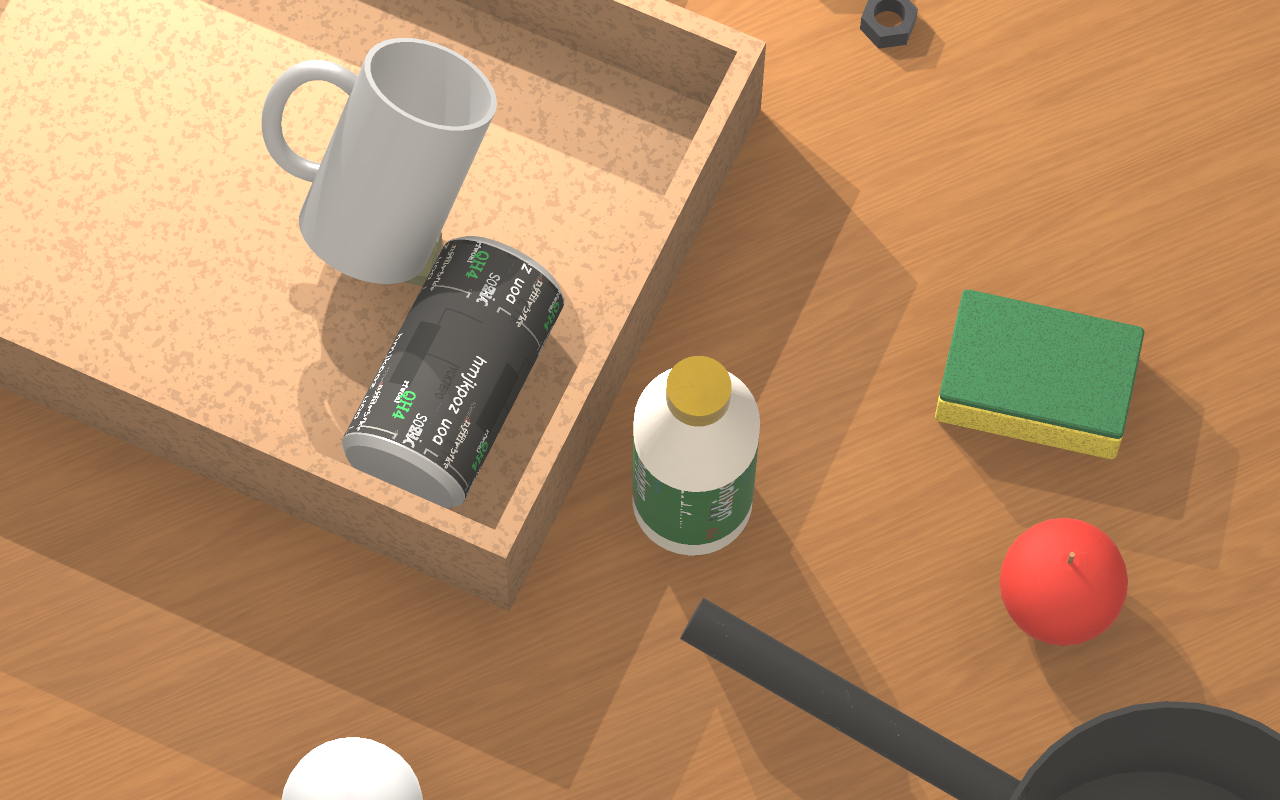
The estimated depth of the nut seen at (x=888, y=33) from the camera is 6.9 ft.
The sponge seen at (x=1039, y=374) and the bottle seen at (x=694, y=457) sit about 0.7 ft from each other.
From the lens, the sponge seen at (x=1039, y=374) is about 6.6 ft away.
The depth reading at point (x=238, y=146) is 6.8 ft.
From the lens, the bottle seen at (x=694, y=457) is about 6.2 ft away.
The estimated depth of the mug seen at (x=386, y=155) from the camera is 6.4 ft.
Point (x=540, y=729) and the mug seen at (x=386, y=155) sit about 0.9 ft from each other.
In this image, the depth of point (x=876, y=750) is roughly 6.1 ft.
